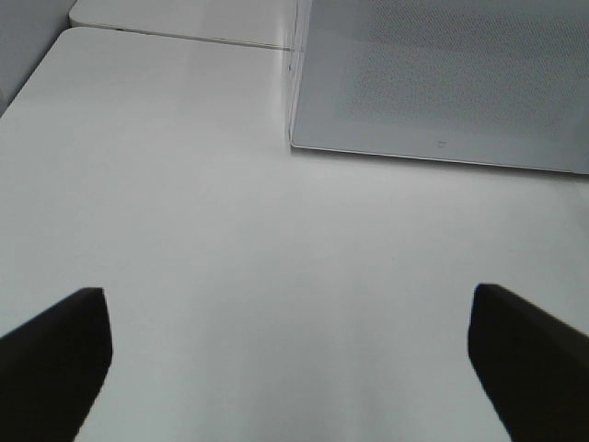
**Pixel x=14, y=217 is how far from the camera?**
Depth: 16.8 inches.

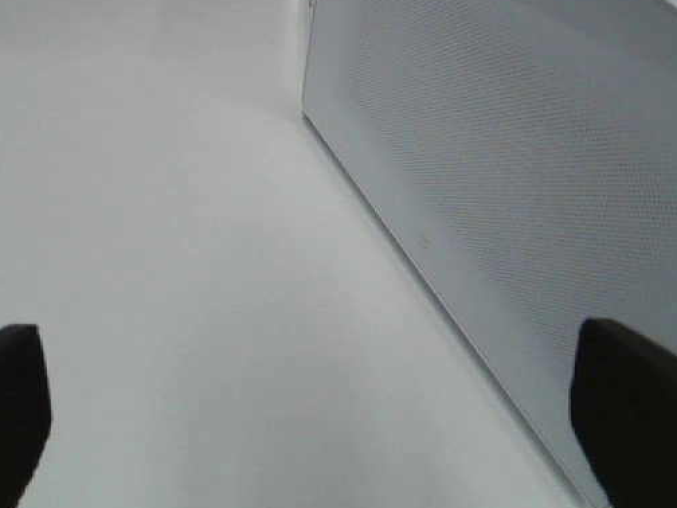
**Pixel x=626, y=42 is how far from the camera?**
Depth: 9.9 inches.

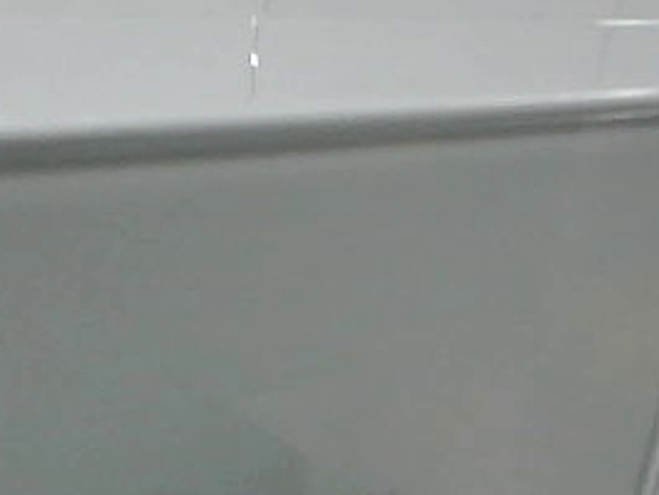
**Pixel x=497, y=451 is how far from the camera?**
Depth: 5.4 inches.

